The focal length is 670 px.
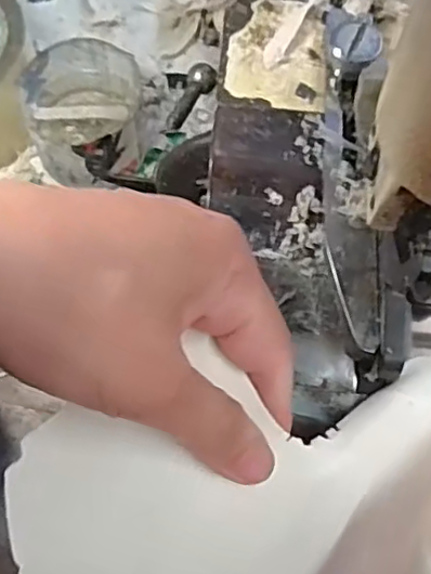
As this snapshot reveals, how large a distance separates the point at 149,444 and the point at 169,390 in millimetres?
42

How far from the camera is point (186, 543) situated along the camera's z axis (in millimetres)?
207

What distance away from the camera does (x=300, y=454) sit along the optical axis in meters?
0.211

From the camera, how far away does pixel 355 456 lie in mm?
217

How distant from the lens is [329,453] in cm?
21.5

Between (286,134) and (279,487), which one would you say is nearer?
(279,487)

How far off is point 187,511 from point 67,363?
7.5cm

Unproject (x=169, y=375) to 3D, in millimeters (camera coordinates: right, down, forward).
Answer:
(-11, 23, 167)

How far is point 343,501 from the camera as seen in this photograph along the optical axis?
0.718ft

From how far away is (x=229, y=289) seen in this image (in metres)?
0.188

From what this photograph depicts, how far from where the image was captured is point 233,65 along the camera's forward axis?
0.288m

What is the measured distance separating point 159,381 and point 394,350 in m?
0.091

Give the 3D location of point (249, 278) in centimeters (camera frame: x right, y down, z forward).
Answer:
(1.0, -0.2, 19.2)

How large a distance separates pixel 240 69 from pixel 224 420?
16.2cm

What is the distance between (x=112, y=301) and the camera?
15.8 cm

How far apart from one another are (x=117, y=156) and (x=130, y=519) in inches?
9.67

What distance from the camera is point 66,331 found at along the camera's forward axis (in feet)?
0.510

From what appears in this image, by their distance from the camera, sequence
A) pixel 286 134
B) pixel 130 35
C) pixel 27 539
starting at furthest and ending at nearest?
1. pixel 130 35
2. pixel 286 134
3. pixel 27 539

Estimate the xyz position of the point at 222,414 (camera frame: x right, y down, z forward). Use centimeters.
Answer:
(0.2, 3.6, 18.3)

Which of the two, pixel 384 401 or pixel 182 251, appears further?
pixel 384 401

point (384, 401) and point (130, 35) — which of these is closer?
point (384, 401)

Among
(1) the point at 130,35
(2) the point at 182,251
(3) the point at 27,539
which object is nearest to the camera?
(2) the point at 182,251

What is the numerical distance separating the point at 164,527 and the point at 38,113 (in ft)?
0.938
